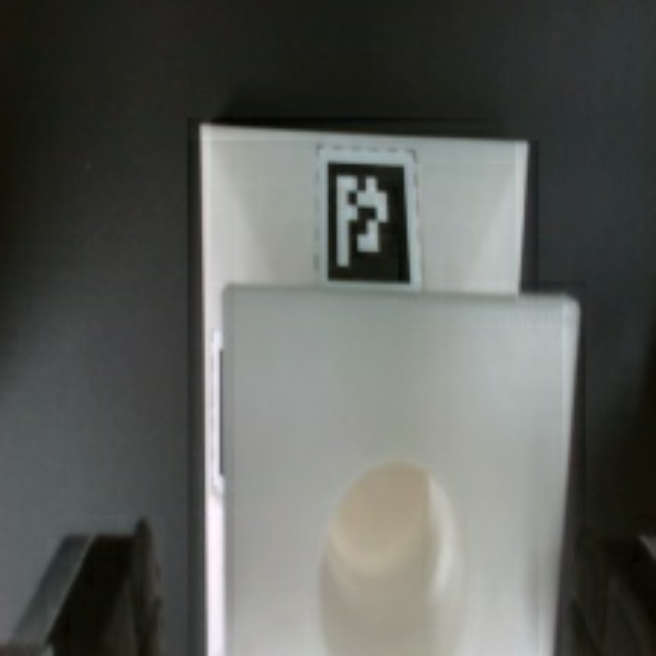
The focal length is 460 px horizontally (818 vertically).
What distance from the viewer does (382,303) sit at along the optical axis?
7.3 centimetres

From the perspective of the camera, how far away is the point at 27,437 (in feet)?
0.45

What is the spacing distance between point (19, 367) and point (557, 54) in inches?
6.35

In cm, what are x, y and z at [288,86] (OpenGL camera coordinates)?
(-1.2, 3.7, -12.8)

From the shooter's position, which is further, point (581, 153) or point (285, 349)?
point (581, 153)

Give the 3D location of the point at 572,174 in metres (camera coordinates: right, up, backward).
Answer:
(0.069, 0.024, -0.134)

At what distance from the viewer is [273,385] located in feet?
0.24

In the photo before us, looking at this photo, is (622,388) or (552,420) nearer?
(552,420)

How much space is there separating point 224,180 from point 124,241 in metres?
0.03

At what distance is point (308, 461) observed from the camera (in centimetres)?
7.5

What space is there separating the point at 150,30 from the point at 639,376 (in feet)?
0.51

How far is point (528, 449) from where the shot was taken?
0.250 ft

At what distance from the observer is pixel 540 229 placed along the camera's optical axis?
0.14 meters

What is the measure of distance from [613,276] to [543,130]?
34mm

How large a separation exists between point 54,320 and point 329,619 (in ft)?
0.32

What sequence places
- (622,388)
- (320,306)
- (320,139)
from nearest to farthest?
(320,306)
(320,139)
(622,388)

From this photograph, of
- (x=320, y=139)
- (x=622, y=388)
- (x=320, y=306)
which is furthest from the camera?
(x=622, y=388)

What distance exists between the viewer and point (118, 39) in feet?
0.41

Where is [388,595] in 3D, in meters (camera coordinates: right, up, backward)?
(0.011, -0.031, -0.092)

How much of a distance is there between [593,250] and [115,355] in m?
0.14

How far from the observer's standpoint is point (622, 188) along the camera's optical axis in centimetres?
13.6

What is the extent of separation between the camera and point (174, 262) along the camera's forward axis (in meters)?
0.13

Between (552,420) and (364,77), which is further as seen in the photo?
(364,77)
